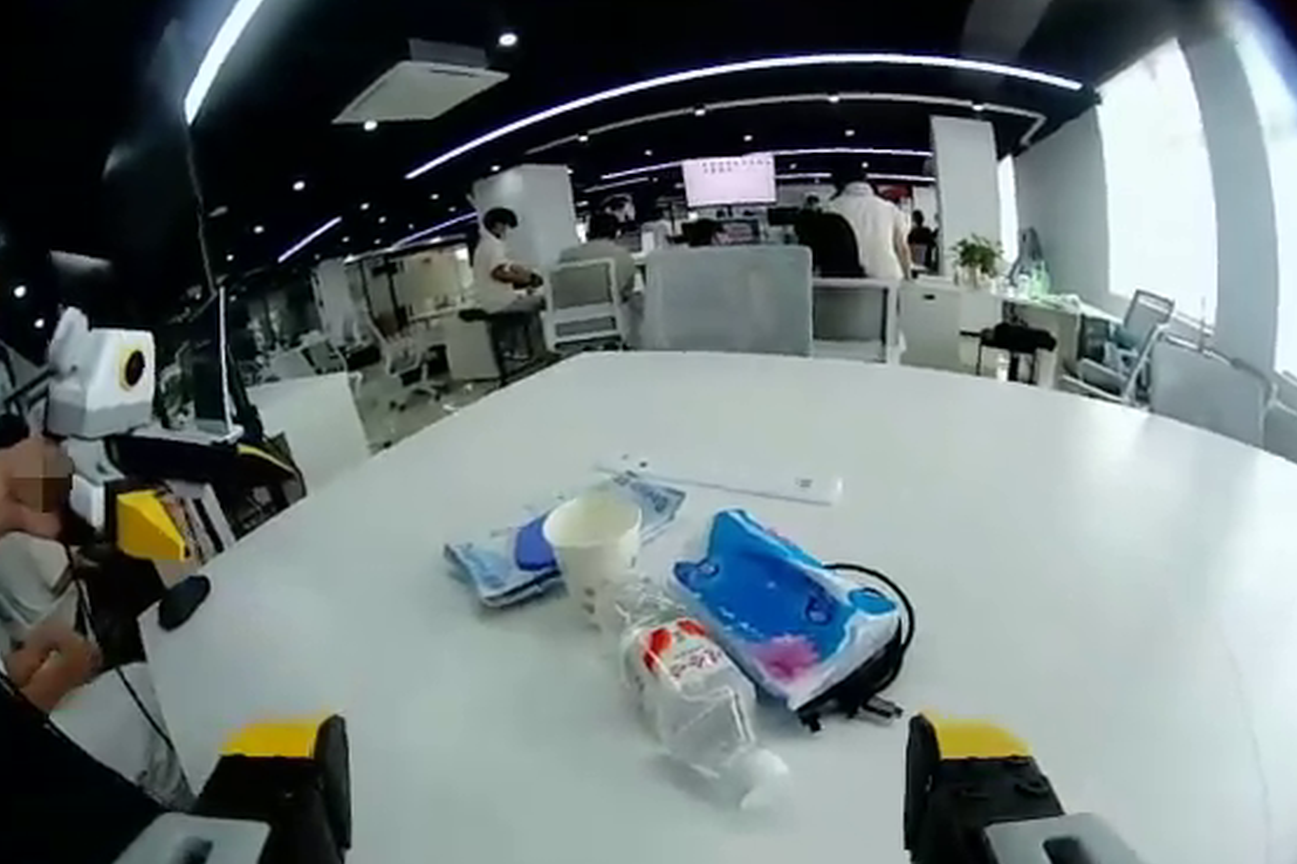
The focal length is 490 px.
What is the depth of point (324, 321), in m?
4.88
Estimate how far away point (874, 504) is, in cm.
47.9
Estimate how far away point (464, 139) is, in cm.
397.6
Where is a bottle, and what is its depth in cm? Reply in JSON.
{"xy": [696, 698], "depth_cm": 25.6}
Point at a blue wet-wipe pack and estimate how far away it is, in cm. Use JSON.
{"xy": [804, 628], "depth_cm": 27.8}
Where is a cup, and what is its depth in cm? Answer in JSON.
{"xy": [581, 523], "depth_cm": 38.9}
